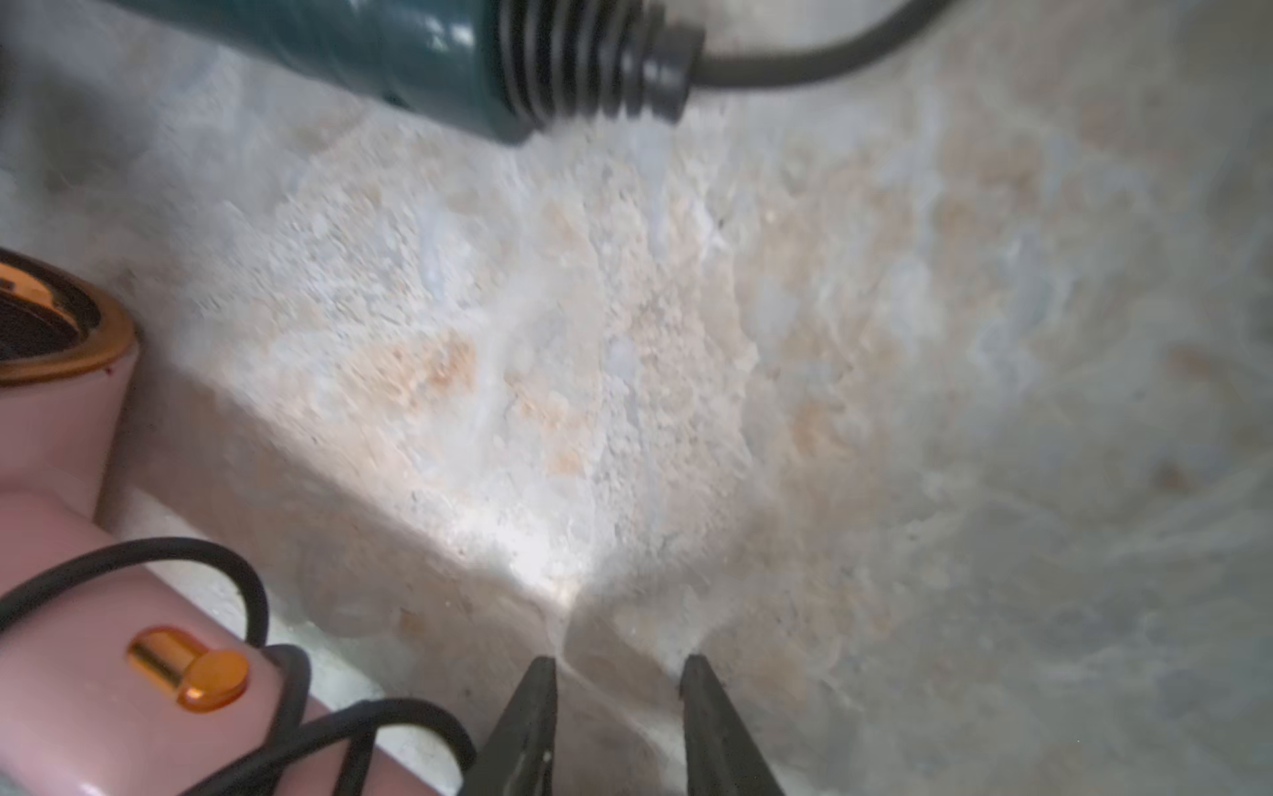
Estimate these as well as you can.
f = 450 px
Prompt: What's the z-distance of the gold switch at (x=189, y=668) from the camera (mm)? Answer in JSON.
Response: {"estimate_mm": 91}

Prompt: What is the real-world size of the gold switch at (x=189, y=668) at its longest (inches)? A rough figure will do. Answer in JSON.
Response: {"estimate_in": 1}

